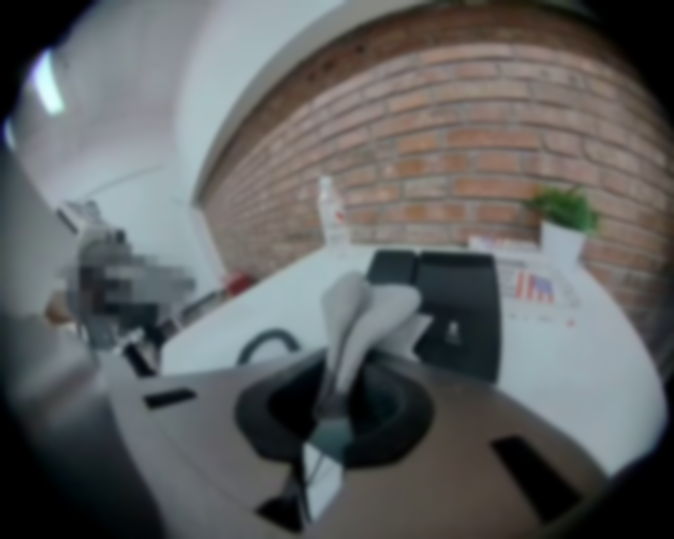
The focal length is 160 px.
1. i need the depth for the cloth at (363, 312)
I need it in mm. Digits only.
103
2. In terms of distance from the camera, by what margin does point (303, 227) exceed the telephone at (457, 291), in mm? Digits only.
575
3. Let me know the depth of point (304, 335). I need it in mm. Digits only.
220
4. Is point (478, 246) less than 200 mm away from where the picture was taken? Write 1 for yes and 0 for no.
0
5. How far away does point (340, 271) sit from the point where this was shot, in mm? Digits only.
396
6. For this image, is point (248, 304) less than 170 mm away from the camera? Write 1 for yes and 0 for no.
0
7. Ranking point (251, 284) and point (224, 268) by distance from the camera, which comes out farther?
point (224, 268)
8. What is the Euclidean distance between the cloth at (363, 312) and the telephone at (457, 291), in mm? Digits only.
80
